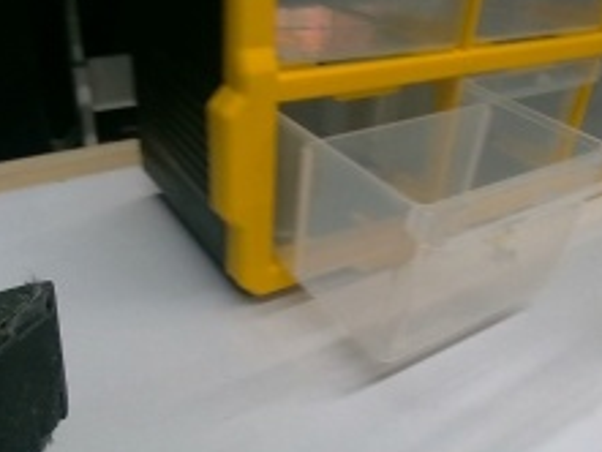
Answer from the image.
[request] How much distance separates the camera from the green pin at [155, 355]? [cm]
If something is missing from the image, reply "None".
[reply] None
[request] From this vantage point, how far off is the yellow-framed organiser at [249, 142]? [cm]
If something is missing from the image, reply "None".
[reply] 25.8 centimeters
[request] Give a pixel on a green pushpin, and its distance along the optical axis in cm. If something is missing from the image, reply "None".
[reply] None
